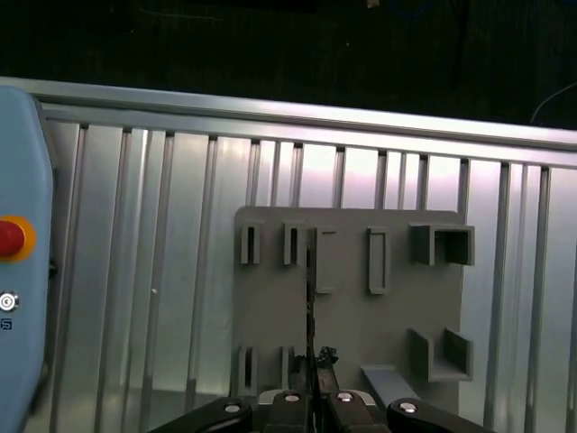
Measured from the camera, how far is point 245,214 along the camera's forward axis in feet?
1.051

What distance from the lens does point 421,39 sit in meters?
1.141

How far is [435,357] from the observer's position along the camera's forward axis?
31.7 centimetres

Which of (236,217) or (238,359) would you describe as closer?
(238,359)

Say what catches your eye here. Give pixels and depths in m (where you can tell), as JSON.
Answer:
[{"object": "ram", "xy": [309, 298]}, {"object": "red button", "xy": [9, 239]}, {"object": "plate", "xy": [347, 325], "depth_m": 0.321}]

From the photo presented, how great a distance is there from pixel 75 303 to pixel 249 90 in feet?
3.047

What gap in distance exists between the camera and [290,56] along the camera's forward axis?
1.123 metres

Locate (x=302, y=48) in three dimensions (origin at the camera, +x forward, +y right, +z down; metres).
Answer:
(1.126, 0.048, -0.548)

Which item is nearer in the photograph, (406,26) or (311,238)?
(311,238)

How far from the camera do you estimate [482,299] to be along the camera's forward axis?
33.3 centimetres

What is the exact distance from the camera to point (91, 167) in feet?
1.058

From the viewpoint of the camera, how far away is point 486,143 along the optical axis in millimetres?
338

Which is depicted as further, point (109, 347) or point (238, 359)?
point (109, 347)

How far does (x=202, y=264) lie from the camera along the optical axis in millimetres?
323

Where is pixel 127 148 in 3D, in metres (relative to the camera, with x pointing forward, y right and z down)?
(0.329, -0.148, -0.068)

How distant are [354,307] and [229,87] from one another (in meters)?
0.960

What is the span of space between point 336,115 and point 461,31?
1039 mm

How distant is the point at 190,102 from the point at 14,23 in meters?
1.196
